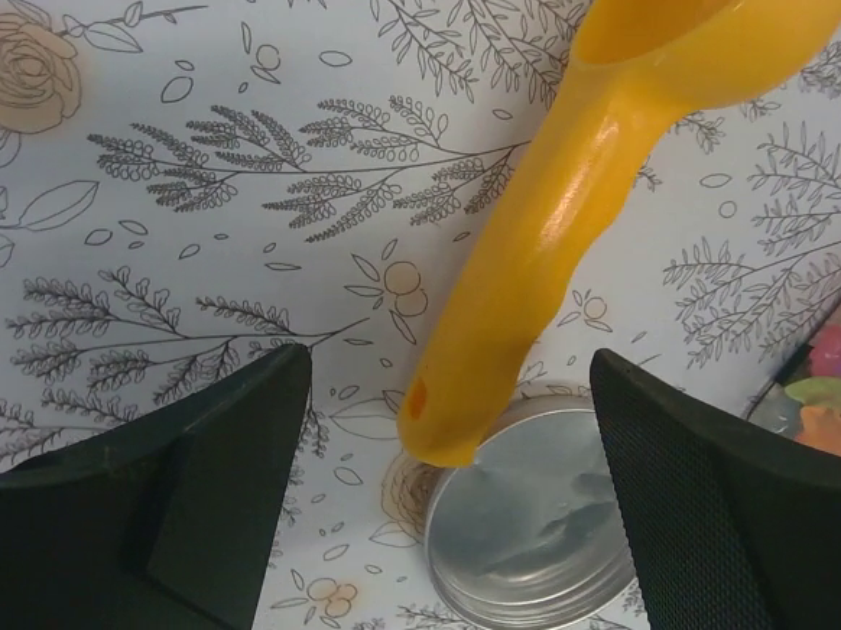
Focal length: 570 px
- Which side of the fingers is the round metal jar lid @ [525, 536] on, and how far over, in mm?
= 28 right
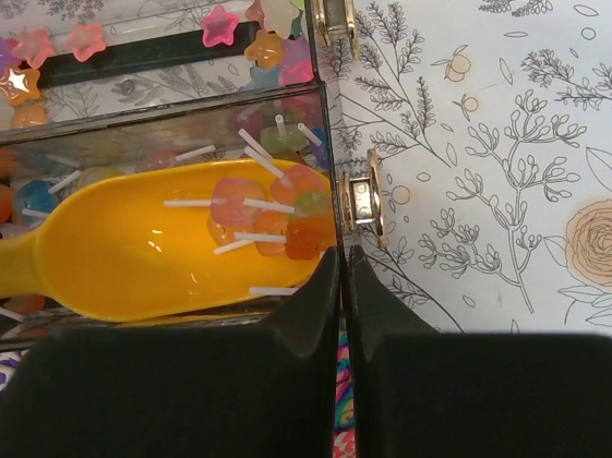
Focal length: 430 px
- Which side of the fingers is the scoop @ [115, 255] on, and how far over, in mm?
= 93 left
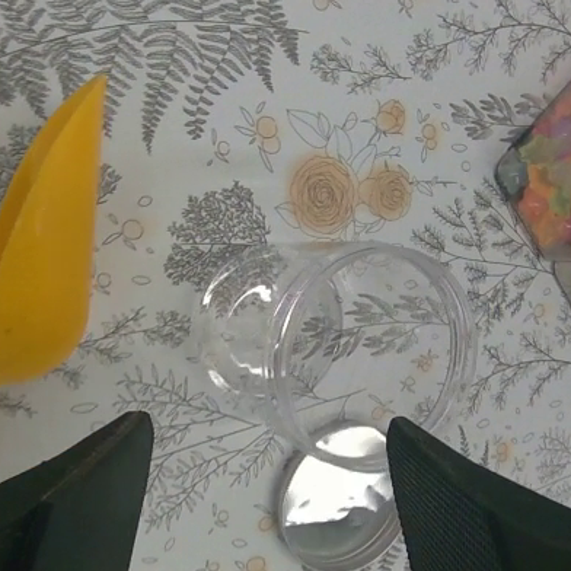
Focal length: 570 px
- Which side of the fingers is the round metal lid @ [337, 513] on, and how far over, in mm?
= 40 right
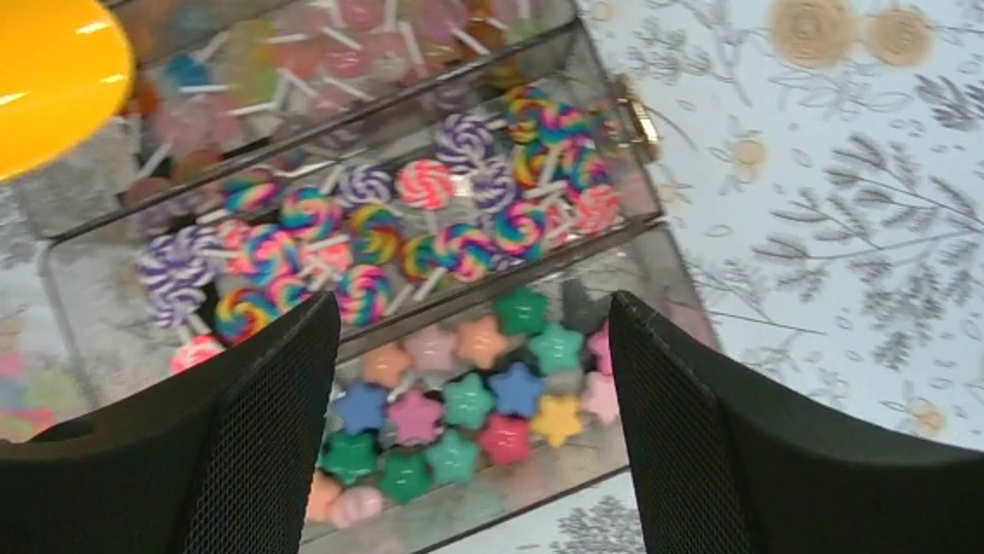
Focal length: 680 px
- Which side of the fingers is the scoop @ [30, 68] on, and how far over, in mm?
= 112 left
